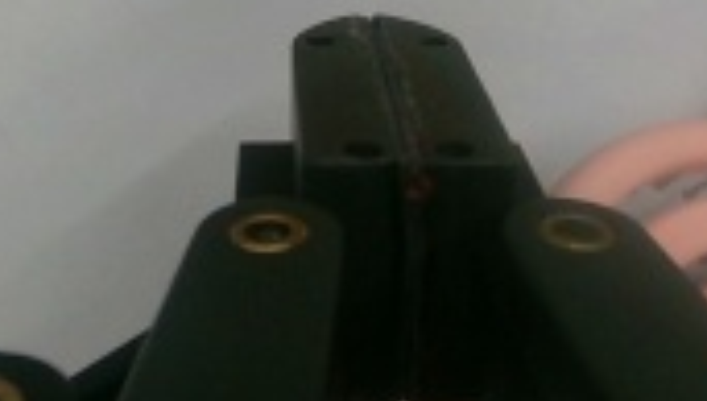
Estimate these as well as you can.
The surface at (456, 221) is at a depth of 8.7 cm.
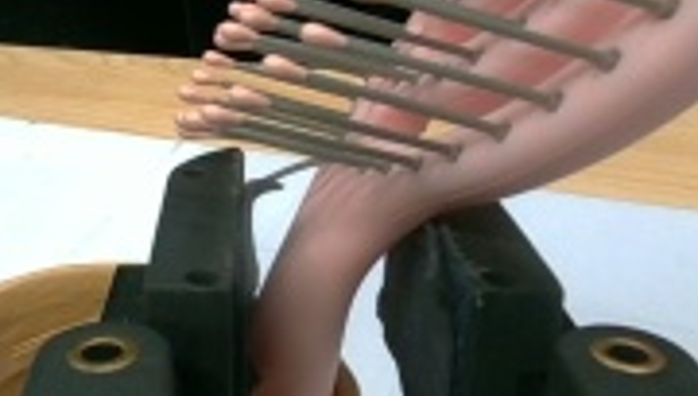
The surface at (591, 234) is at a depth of 24.6 cm.
